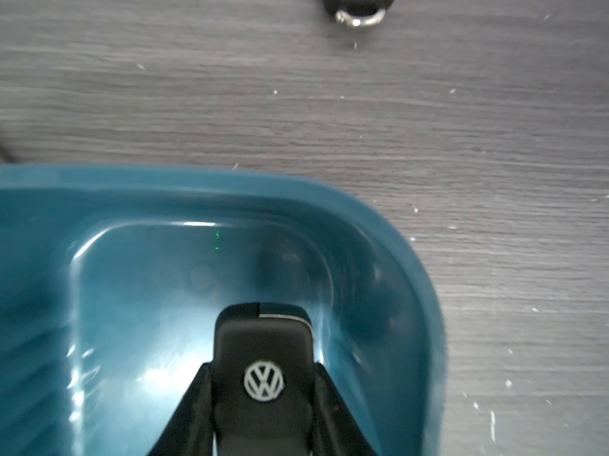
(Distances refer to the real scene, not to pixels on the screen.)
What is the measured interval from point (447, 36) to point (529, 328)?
14.8cm

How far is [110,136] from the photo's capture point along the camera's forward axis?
0.375 feet

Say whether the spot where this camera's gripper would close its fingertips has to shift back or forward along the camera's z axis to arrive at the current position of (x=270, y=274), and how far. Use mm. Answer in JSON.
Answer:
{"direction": "forward", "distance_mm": 34}

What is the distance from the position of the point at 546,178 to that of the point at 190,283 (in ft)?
0.616

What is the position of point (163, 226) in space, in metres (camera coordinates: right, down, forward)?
(-0.069, -0.001, 0.117)

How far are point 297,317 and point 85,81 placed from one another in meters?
0.142

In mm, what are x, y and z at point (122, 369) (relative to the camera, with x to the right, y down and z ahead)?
(-93, 67, 118)

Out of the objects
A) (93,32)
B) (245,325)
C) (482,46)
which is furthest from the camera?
(482,46)

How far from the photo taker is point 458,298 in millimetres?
149

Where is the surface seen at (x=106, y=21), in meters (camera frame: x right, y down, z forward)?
(-0.094, -0.092, 0.110)

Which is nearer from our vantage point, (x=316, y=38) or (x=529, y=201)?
(x=316, y=38)

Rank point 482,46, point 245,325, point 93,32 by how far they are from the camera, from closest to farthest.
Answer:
1. point 245,325
2. point 93,32
3. point 482,46

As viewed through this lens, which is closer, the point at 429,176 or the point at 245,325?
the point at 245,325

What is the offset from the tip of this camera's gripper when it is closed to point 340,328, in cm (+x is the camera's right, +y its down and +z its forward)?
(3.0, -0.5, 3.6)

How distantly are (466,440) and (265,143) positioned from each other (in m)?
0.189

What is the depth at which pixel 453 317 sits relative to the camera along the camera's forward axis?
14.9 cm

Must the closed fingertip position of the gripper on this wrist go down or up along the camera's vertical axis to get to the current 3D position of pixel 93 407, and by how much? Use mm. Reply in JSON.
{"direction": "down", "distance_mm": 34}

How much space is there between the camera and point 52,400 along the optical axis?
4.04 inches

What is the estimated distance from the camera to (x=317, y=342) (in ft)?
0.441

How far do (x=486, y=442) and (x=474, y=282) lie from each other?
8.7 centimetres

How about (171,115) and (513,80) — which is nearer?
(171,115)

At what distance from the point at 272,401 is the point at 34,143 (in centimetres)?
15.5

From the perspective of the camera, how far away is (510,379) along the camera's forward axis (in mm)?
158

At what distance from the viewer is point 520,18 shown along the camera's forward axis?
140 millimetres

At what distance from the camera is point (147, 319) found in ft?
0.391

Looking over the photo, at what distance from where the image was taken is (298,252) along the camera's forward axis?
129mm

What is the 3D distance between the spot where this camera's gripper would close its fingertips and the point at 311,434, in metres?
0.023
